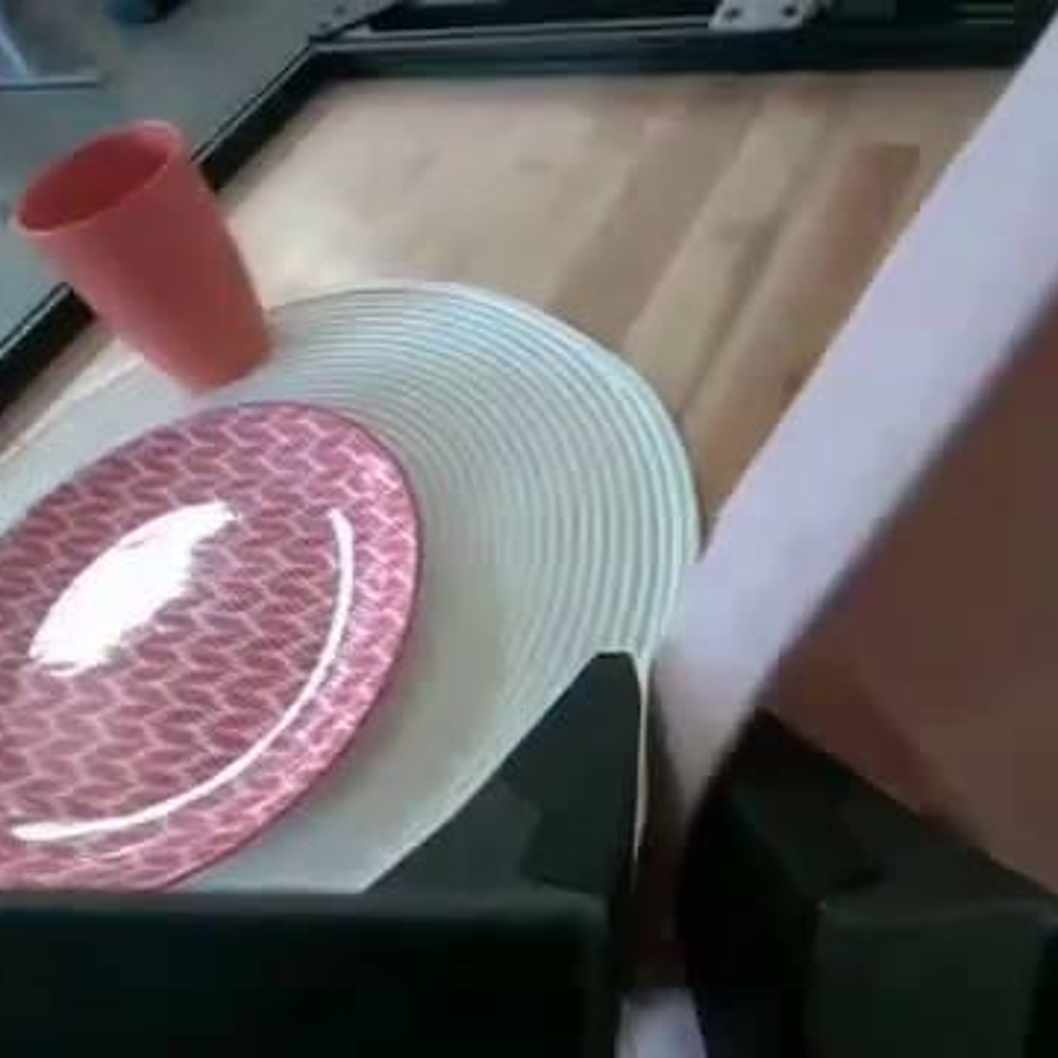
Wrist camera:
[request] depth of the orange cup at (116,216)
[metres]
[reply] 0.382 m
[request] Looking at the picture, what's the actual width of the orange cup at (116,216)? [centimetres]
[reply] 7.0 cm
